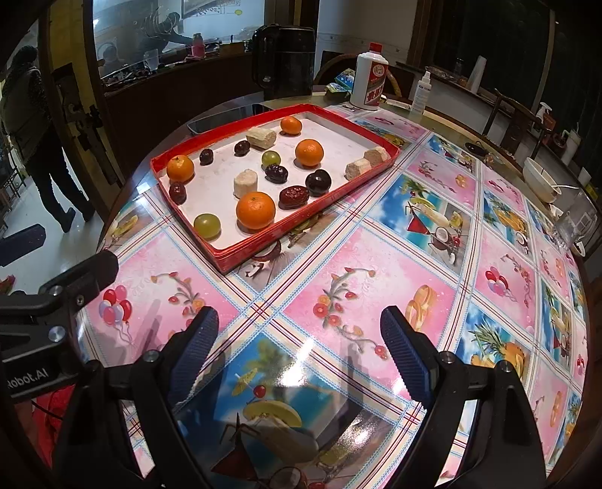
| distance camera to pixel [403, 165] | 32.6 cm |
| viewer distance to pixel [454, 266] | 21.3 cm |
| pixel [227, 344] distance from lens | 15.4 cm |
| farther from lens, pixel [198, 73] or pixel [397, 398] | Pixel [198, 73] |
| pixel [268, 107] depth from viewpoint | 44.2 cm |
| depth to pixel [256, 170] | 27.4 cm |
